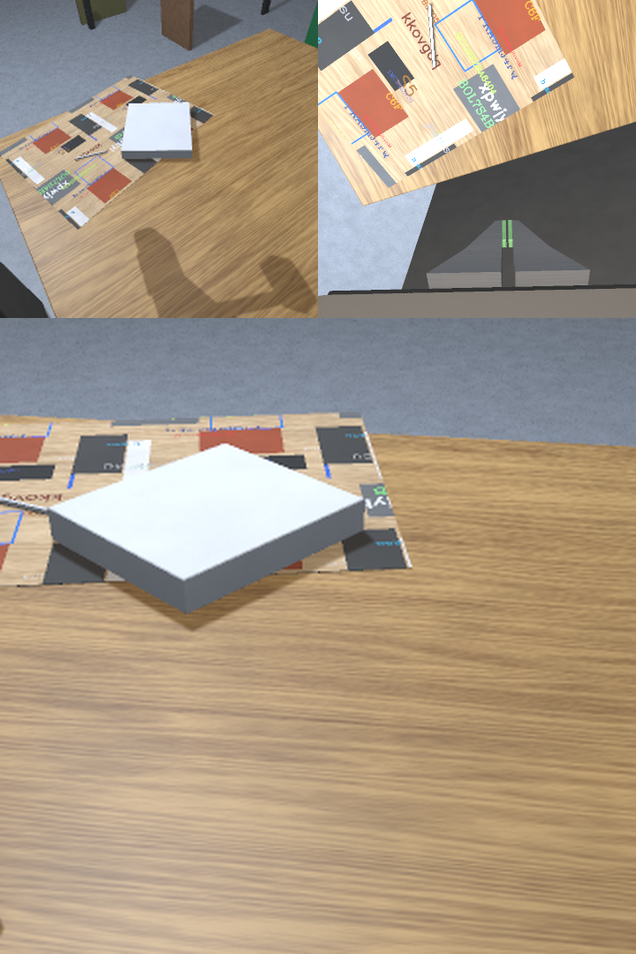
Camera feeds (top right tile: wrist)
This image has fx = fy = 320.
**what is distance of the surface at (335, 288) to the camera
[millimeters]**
Depth: 1724 millimeters.

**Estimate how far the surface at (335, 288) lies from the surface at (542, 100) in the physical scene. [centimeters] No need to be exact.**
approx 171 centimeters

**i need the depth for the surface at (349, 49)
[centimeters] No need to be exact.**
40 centimeters, roughly.

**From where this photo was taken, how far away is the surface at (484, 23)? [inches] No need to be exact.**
It's roughly 15 inches from the lens.

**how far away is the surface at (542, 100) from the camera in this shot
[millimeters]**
The camera is 417 millimeters from the surface at (542, 100).

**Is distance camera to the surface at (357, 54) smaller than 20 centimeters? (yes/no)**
No

